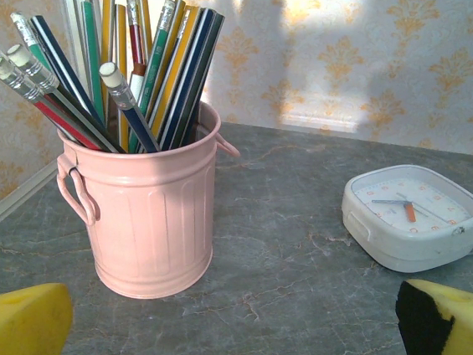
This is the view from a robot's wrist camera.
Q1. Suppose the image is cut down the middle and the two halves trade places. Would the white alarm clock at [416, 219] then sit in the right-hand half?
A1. no

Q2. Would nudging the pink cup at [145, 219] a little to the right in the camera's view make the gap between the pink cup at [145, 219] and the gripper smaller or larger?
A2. smaller

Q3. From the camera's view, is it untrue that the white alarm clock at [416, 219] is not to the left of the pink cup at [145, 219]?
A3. no

